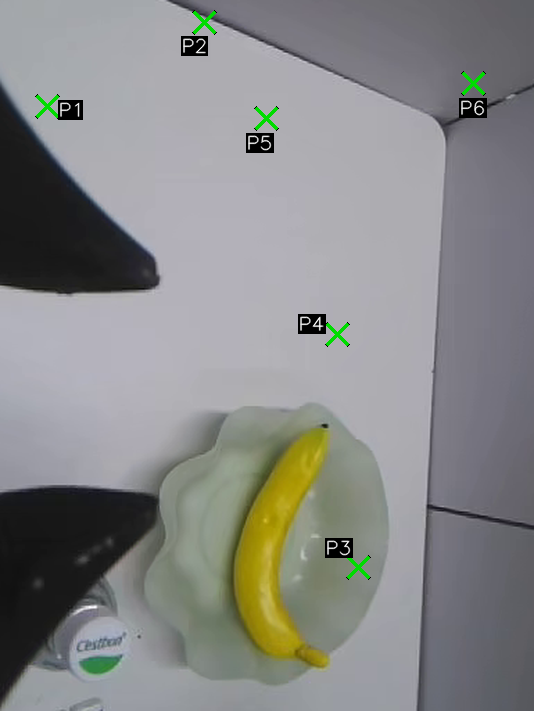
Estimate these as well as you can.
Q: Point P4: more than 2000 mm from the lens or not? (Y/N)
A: N.
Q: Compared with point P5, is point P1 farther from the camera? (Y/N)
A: N.
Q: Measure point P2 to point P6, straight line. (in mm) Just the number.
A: 254
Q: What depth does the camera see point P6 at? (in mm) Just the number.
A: 641
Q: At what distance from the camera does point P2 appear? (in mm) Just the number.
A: 570
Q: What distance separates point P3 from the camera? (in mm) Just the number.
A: 576
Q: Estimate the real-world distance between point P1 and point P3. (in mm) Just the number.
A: 435
